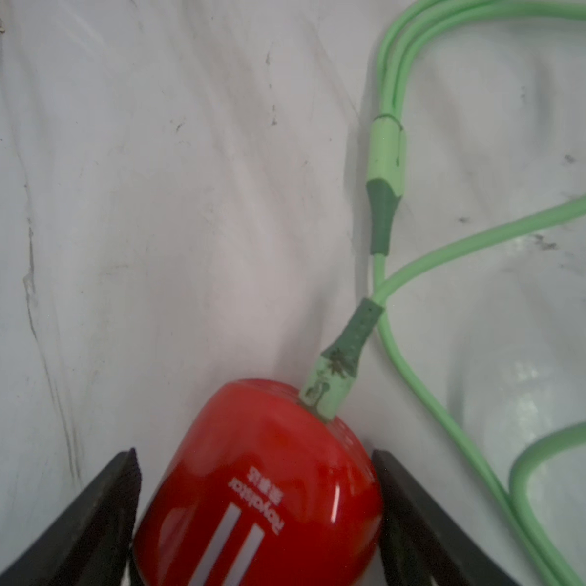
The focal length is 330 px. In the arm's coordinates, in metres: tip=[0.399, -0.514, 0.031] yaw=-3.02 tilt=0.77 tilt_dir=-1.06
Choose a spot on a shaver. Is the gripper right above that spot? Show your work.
Shaver: at (262, 497)
Spot straight below the gripper: (255, 471)
Gap right in the image ≈ 0.010 m
Gap up in the image ≈ 0.001 m
Image right, in the arm's axes = (cos(yaw), sin(yaw)) = (cos(-3.02), sin(-3.02)) = (-0.993, -0.121)
Image up, in the arm's axes = (-sin(yaw), cos(yaw)) = (0.121, -0.993)
Move = gap right × image right + gap up × image up = 0.010 × (-0.993, -0.121) + 0.001 × (0.121, -0.993) = (-0.010, -0.002) m
New position = tip + move = (0.399, -0.514) + (-0.010, -0.002) = (0.389, -0.516) m
Distance to move = √((-0.010)² + (-0.002)²) = 0.010 m
Lined up (within 0.02 m)? 0.010 < 0.02, so yes
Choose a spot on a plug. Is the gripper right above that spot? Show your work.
Plug: at (336, 371)
Spot straight below the gripper: (255, 471)
Gap right in the image ≈ 0.026 m
Gap up in the image ≈ 0.026 m
Image right, in the arm's axes = (cos(yaw), sin(yaw)) = (cos(-3.02), sin(-3.02)) = (-0.993, -0.121)
Image up, in the arm's axes = (-sin(yaw), cos(yaw)) = (0.121, -0.993)
Move = gap right × image right + gap up × image up = 0.026 × (-0.993, -0.121) + 0.026 × (0.121, -0.993) = (-0.023, -0.029) m
New position = tip + move = (0.399, -0.514) + (-0.023, -0.029) = (0.376, -0.543) m
Distance to move = √((-0.023)² + (-0.029)²) = 0.037 m
Lined up (within 0.02 m)? 0.037 ≥ 0.02, so no
